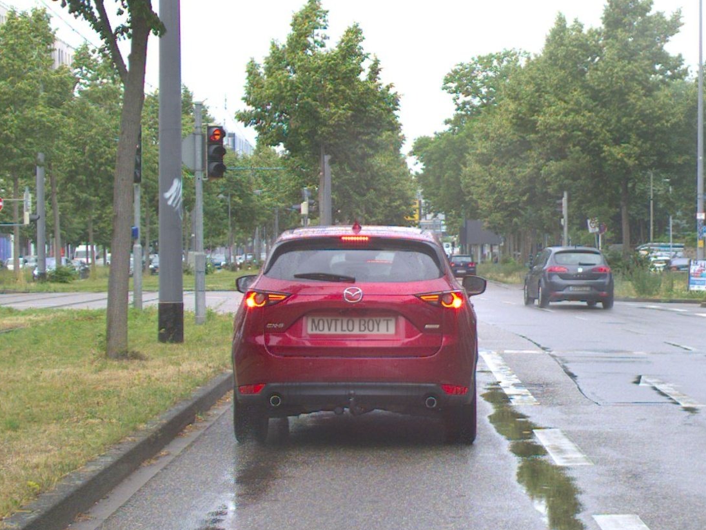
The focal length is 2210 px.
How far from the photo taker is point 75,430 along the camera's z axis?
15899mm

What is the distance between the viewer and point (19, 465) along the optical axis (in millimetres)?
13471

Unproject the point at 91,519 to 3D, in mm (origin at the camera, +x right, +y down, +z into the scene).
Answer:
(-1404, 1358, 11930)

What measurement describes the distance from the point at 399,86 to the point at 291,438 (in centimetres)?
6352

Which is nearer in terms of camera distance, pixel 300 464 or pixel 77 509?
pixel 77 509

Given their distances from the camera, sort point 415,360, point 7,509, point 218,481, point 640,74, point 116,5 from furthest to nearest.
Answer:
point 640,74 → point 116,5 → point 415,360 → point 218,481 → point 7,509

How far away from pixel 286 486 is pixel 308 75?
64925 mm

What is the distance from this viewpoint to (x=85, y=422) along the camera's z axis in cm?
1664

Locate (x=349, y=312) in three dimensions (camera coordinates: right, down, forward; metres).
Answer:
(-0.03, 0.34, 15.81)

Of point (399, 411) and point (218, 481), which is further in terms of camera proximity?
point (399, 411)

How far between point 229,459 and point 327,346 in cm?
105

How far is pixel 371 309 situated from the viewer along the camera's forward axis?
52.0 ft

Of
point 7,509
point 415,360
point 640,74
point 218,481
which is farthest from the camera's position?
point 640,74

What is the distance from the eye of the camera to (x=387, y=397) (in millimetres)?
15752

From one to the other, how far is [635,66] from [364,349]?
204 feet

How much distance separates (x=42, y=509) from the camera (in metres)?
11.5

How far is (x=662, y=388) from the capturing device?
23648 millimetres

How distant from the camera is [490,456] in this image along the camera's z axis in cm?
1586

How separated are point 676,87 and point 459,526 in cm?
6875

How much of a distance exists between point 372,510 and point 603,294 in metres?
38.4

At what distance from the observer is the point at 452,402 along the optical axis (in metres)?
16.2

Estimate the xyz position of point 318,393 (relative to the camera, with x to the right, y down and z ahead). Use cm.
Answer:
(-25, 92, 1590)
